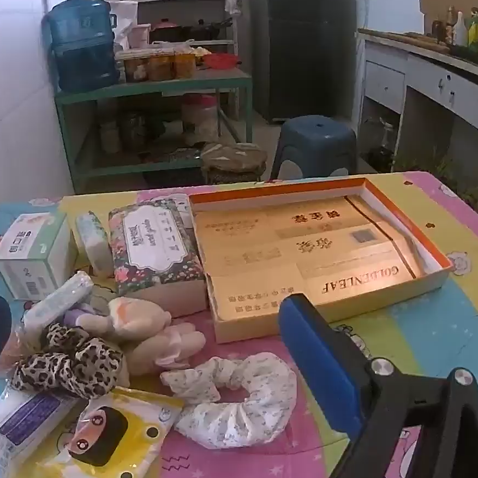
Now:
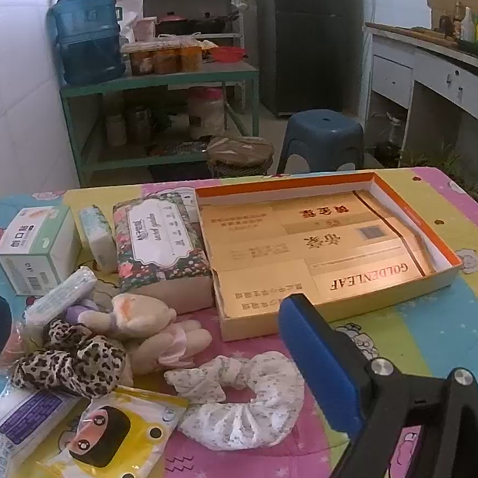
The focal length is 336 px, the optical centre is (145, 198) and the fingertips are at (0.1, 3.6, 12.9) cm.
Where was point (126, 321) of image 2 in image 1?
[123, 323]
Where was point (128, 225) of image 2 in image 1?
[124, 231]
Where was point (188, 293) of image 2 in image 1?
[183, 297]
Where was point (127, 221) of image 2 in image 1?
[123, 227]
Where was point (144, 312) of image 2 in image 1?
[140, 315]
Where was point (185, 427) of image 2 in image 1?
[181, 426]
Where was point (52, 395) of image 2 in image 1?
[51, 397]
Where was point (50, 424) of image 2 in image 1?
[49, 425]
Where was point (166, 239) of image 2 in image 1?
[161, 245]
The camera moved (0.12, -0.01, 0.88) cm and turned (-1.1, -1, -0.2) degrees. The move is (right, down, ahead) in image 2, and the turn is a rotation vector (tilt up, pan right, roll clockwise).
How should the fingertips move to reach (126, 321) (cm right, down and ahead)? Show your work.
In image 1: (123, 323)
Lens distortion: small
With the camera's turn undone = (123, 323) rotated by (1.1, 1, 0.2) degrees = (129, 316)
Parallax in y = 316 − 321 = -5 px, too small to triangulate
Estimated depth ≈ 25.1 cm
Right of the camera ≈ -1.5 cm
Down from the camera ≈ 9.6 cm
From the fingertips = (right, down, depth) − fingertips = (-1.5, 9.6, 25.1) − (0.1, 3.6, 12.9) = (-1.6, 6.0, 12.2) cm
Would the fingertips close on that exact spot? no
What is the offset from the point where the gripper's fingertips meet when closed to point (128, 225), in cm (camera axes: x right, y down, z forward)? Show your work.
In image 1: (124, 231)
Lens distortion: small
With the camera's turn undone = (124, 231) rotated by (1.1, 1, 0.2) degrees = (130, 224)
Parallax in x = 130 − 128 = 2 px, too small to triangulate
Estimated depth ≈ 36.5 cm
Right of the camera = (x − centre x) × depth ÷ focal length = (128 − 145) × 36.5 ÷ 336 = -1.8 cm
Down from the camera = (y − centre y) × depth ÷ focal length = (225 − 198) × 36.5 ÷ 336 = 2.9 cm
From the fingertips = (right, down, depth) − fingertips = (-1.8, 2.9, 36.5) − (0.1, 3.6, 12.9) = (-1.9, -0.7, 23.6) cm
Would the fingertips close on that exact spot? no
